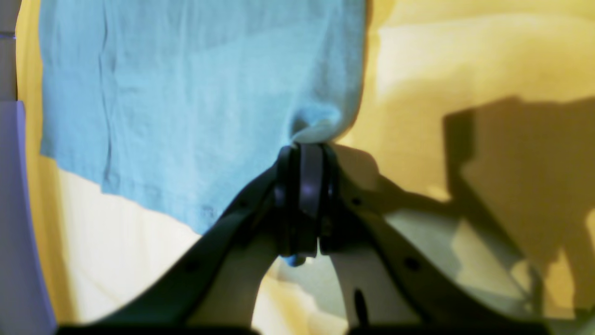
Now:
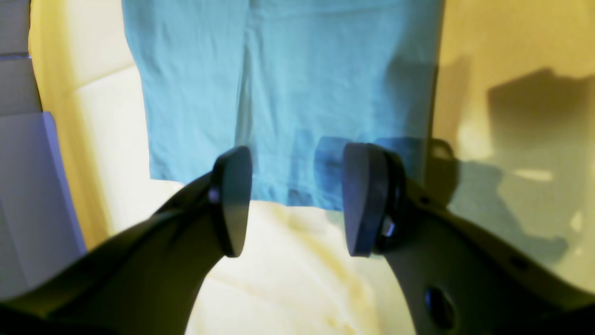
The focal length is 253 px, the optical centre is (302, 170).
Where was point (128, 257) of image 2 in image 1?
on the gripper
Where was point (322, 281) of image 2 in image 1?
out of view
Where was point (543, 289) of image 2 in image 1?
on the gripper
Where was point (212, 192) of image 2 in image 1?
on the gripper
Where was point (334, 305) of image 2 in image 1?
out of view
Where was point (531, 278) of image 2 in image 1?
on the gripper
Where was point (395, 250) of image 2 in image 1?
on the gripper
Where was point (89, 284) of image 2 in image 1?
on the gripper
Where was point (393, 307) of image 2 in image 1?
out of view
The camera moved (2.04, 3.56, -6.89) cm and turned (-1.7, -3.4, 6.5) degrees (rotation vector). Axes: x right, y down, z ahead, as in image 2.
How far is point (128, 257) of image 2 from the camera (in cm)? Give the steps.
In image 1: it moves with the camera, so can't triangulate
Depth by eye ≈ 5.6 cm
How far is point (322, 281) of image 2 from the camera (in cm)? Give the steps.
In image 1: out of view, so can't triangulate
Depth by eye ≈ 19.5 cm
